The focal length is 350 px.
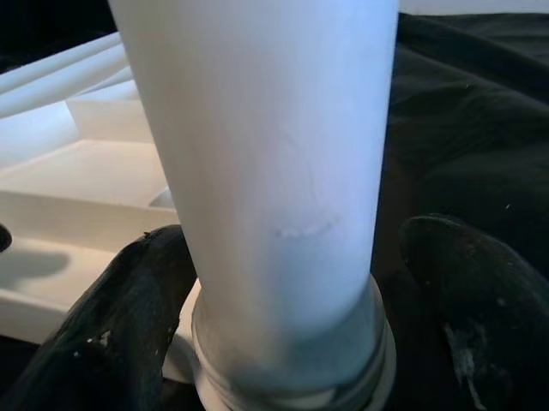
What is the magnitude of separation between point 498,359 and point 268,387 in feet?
0.14

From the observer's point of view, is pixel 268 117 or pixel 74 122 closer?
pixel 268 117

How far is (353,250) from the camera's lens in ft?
0.21

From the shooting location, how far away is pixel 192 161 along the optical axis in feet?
0.18

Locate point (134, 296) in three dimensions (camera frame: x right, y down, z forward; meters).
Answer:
(-0.026, 0.018, 0.065)

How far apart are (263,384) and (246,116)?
55 mm

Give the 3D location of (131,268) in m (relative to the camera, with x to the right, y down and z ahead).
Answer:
(-0.029, 0.013, 0.069)

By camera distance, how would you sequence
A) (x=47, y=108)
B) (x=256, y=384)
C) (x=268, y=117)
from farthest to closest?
(x=47, y=108)
(x=256, y=384)
(x=268, y=117)

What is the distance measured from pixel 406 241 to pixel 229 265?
56 millimetres

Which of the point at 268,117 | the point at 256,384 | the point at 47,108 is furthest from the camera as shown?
the point at 47,108

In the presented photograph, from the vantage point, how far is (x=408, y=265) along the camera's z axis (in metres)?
0.10

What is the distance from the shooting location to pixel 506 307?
0.200 ft

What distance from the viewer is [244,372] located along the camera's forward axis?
0.07 meters

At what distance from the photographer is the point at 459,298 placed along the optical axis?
0.07m

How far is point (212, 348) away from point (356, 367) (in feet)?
0.11

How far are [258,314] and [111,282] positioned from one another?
0.03m

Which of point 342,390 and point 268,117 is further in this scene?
point 342,390

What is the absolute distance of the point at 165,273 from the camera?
7.4 centimetres

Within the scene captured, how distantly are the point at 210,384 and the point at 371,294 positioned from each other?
0.04 metres

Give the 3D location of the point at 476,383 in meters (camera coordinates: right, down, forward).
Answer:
(0.038, 0.034, 0.063)

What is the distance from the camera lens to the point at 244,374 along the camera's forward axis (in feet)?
0.24

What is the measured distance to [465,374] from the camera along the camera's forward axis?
0.07 meters
